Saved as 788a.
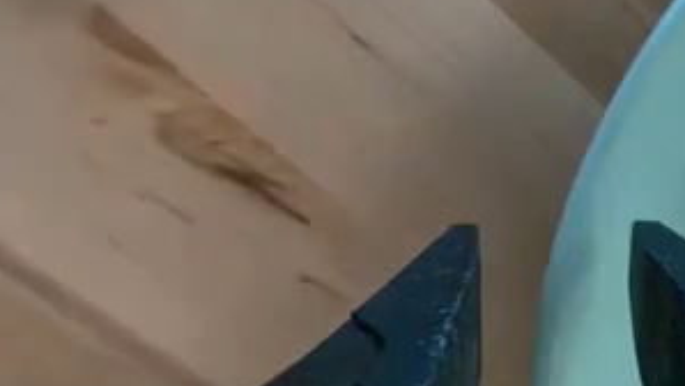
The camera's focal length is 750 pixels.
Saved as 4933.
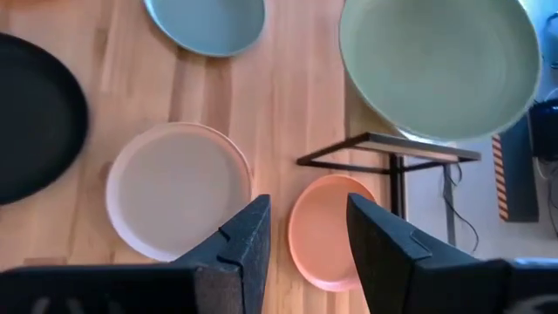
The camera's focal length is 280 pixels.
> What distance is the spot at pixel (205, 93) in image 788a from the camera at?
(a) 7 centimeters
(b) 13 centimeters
b
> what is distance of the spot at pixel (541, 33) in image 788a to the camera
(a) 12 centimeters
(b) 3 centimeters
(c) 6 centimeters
a
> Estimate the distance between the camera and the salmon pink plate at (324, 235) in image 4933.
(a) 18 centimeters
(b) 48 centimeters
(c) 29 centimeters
b
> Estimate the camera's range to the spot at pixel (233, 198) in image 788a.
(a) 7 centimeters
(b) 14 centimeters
b
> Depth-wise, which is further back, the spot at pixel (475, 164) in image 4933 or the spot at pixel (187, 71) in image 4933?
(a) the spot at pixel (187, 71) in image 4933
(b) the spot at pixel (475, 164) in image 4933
b
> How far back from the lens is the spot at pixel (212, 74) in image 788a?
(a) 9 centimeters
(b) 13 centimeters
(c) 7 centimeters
b
